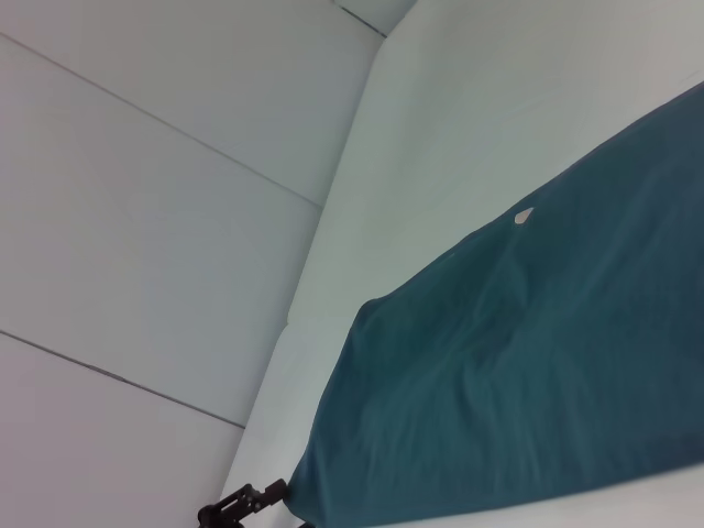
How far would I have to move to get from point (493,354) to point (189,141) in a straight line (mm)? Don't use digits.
seven hundred thirty-four millimetres
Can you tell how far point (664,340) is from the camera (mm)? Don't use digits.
three hundred thirty-three millimetres
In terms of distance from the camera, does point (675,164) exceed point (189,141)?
no
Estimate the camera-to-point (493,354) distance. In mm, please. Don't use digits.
four hundred fifty-seven millimetres
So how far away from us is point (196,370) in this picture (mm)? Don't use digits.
nine hundred fifty-one millimetres
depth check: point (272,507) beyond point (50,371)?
no
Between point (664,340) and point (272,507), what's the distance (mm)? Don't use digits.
five hundred five millimetres
